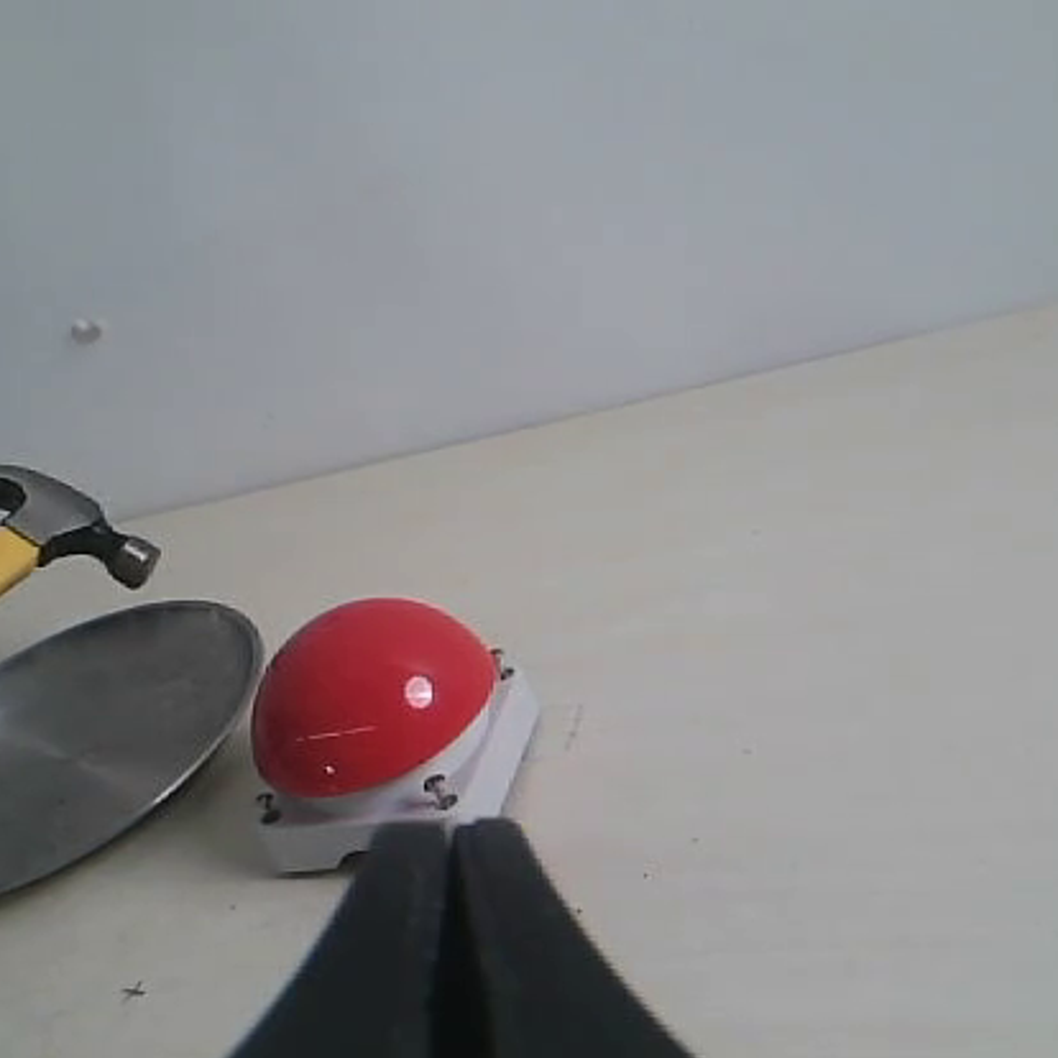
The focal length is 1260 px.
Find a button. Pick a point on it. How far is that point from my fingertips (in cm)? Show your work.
Where the fingertips would meet: pixel (451, 921), depth ≈ 12.0 cm
Button: pixel (369, 693), depth ≈ 42.5 cm
Forward = object depth − fingertip depth = 42.5 − 12.0 = 30.5 cm
Right of the fingertips ≈ -2.4 cm
Down from the fingertips ≈ 0.9 cm
Straight-line distance = √(forward² + right² + down²) = √(30.5² + (-2.4)² + 0.9²) = 30.6 cm
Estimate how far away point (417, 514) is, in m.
0.681
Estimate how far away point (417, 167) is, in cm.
65.2
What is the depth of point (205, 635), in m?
0.637
